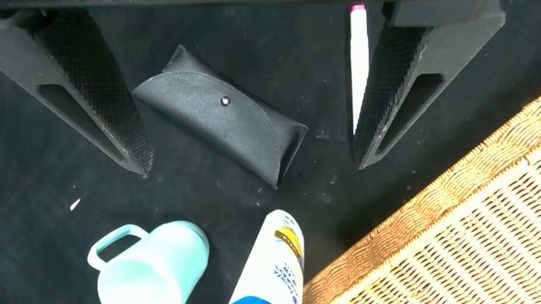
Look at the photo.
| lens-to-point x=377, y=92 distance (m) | 0.09 |
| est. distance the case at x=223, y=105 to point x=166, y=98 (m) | 0.06 |
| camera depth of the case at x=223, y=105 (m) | 0.26 |
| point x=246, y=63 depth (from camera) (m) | 0.28 |
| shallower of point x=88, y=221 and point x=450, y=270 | point x=450, y=270 |
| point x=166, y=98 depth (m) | 0.26 |
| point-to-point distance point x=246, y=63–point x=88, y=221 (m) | 0.28 |
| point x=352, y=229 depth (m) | 0.30 |
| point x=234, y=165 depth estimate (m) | 0.31 |
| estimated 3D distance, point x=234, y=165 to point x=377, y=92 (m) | 0.23 |
